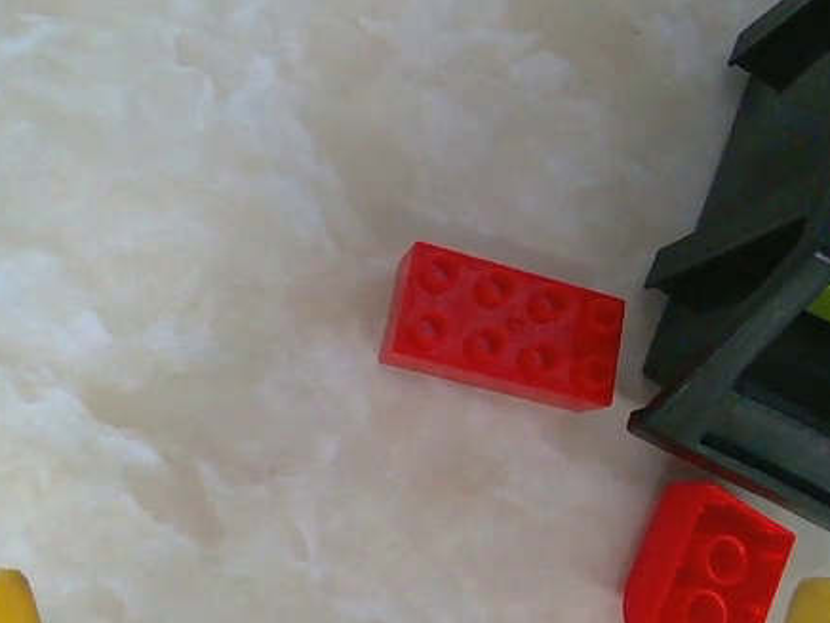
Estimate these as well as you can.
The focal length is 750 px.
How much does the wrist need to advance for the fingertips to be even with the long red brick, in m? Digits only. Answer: 0.116
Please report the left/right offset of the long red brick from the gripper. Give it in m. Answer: right: 0.025
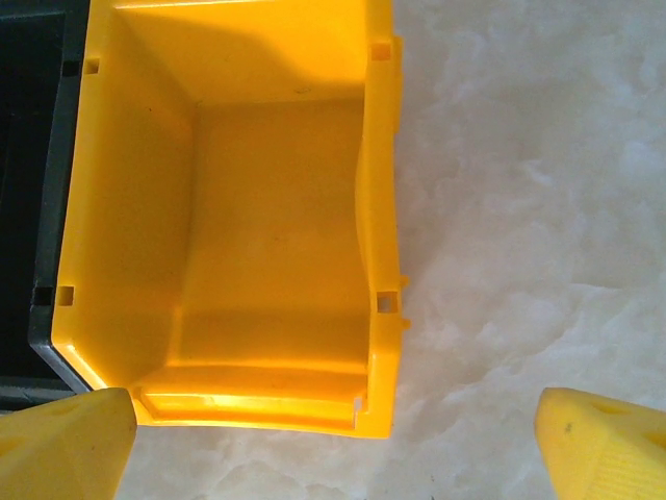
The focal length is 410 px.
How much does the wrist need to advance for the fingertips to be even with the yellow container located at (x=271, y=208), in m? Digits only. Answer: 0.140
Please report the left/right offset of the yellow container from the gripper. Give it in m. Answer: left: 0.033
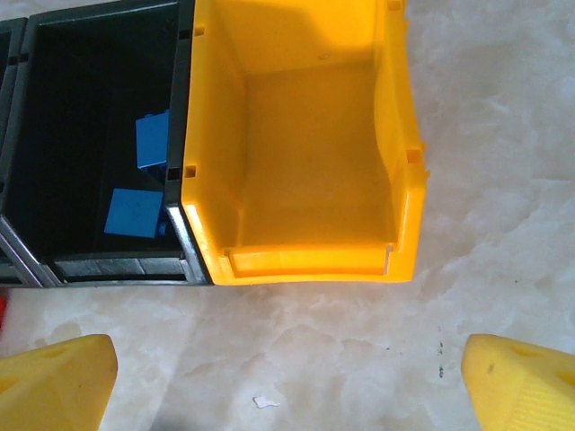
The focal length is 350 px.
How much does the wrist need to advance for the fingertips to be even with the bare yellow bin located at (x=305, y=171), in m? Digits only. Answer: 0.176
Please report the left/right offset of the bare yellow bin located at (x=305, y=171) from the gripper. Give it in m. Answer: right: 0.013
